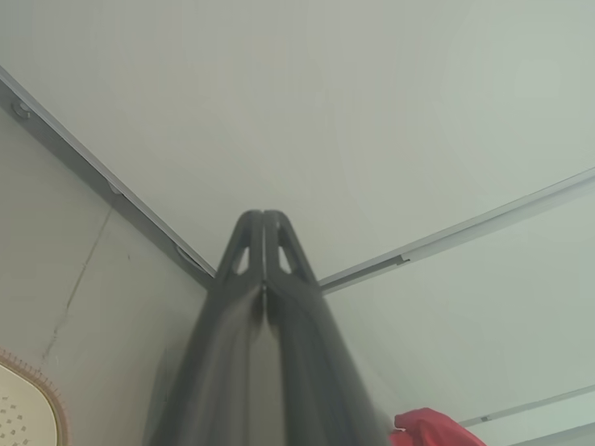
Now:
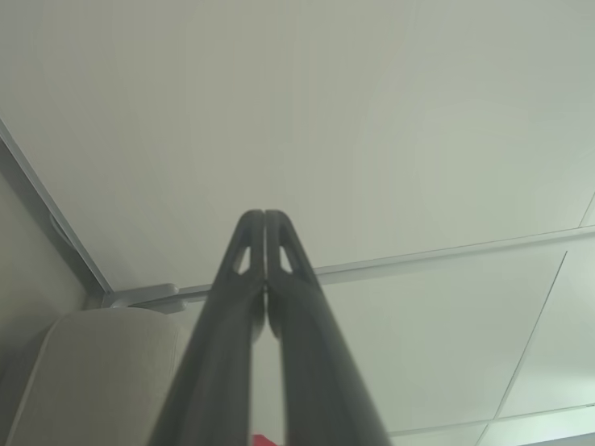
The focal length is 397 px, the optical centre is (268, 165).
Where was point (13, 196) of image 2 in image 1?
[144, 237]
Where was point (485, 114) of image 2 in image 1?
[578, 12]
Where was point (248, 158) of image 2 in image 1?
[336, 142]
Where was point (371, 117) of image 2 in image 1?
[448, 60]
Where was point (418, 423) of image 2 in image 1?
out of view
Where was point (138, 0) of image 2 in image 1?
[191, 31]
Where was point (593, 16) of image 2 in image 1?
out of view
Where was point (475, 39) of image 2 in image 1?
out of view
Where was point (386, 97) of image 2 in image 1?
[457, 33]
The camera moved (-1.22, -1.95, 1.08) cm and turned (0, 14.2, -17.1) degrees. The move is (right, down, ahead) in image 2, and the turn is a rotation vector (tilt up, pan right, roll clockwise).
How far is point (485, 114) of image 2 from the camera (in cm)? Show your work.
In image 1: (578, 12)
Lens distortion: too large to triangulate
Depth by eye ≈ 68.7 cm
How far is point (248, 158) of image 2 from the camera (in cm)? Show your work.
In image 1: (336, 142)
Lens distortion: small
Without the rotation = (336, 142) rotated by (0, -14.2, 17.1) degrees = (242, 149)
Parallax in y = 149 − 158 = -9 px, too small to triangulate
Depth by eye ≈ 74.4 cm
